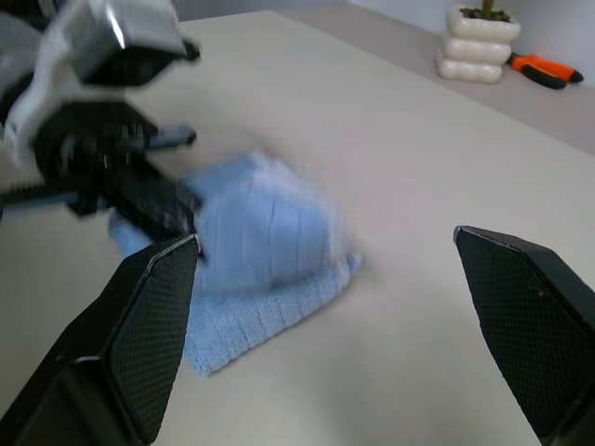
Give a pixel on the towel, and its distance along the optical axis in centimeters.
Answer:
(270, 269), 21.2 centimeters

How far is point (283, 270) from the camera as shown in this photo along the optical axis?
0.214 metres

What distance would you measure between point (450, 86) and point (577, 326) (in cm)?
50.5

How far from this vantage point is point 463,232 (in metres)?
0.099

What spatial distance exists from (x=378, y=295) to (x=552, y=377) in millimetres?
164

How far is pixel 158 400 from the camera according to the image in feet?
0.234

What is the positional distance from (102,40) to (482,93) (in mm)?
473

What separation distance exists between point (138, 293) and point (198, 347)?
14.8 cm

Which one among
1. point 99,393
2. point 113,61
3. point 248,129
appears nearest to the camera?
point 99,393

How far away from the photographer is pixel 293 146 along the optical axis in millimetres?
358

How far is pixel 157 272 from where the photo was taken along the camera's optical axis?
7.4 cm

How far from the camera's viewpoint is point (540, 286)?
68mm

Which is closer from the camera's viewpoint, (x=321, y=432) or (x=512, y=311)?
(x=512, y=311)

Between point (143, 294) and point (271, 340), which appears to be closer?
point (143, 294)

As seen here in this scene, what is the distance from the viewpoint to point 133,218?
192 mm

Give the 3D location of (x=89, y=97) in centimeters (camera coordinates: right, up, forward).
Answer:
(-10.9, 6.8, 19.7)

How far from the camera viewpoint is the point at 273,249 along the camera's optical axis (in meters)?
0.206

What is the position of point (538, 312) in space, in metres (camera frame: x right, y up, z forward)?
(0.046, -0.017, 0.068)
